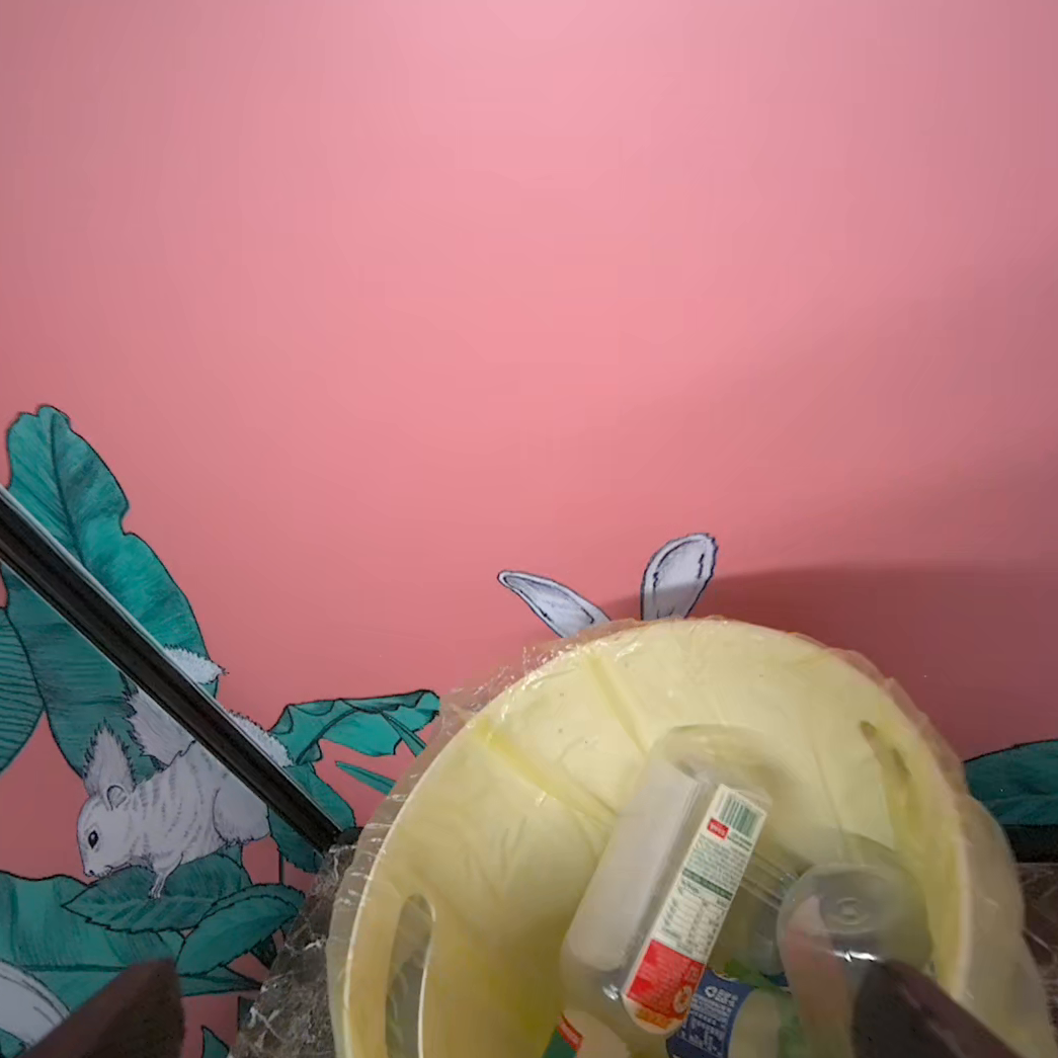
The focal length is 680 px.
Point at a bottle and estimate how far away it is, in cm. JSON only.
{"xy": [678, 848], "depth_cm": 36.4}
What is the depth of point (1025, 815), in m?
0.504
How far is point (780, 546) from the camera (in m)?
0.436
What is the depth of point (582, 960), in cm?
35.7
